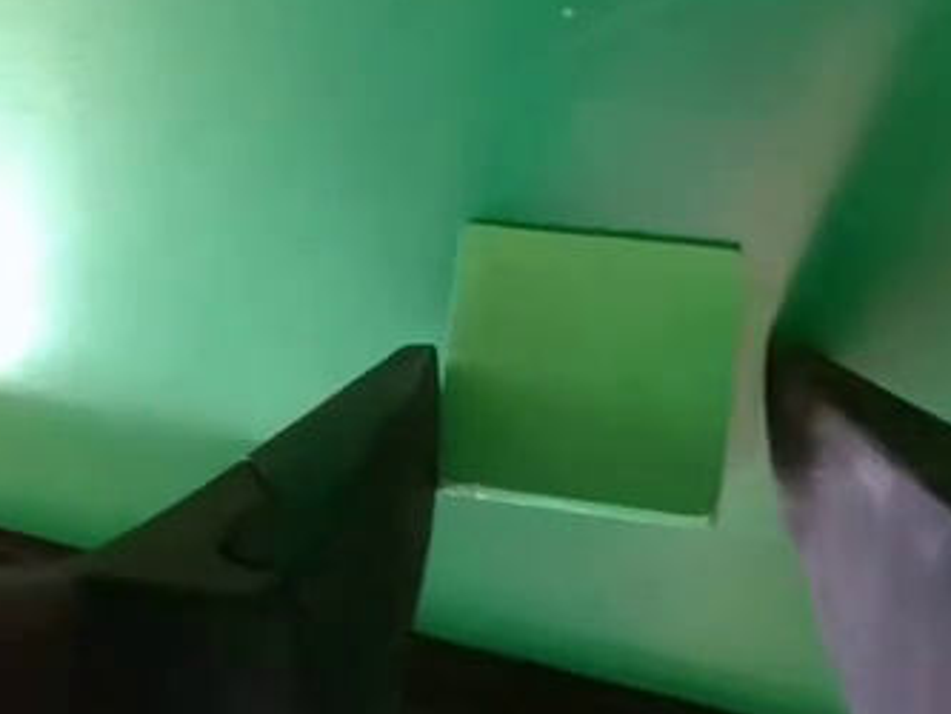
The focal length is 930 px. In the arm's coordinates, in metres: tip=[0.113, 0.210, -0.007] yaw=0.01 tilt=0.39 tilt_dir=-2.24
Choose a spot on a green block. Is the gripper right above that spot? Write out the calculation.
Green block: at (589, 366)
Spot straight below the gripper: (617, 392)
Gap right in the picture ≈ -0.002 m
Gap up in the picture ≈ 0.013 m
Picture right, in the arm's axes = (cos(yaw), sin(yaw)) = (cos(0.01), sin(0.01)) = (1.000, 0.010)
Picture up, in the arm's axes = (-sin(yaw), cos(yaw)) = (-0.010, 1.000)
Move = gap right × picture right + gap up × picture up = -0.002 × (1.000, 0.010) + 0.013 × (-0.010, 1.000) = (-0.002, 0.013) m
Goal = tip + move = (0.113, 0.210) + (-0.002, 0.013) = (0.111, 0.223) m
Distance to move = √((-0.002)² + 0.013²) = 0.013 m
Lined up (within 0.02 m)? 0.013 < 0.02, so yes
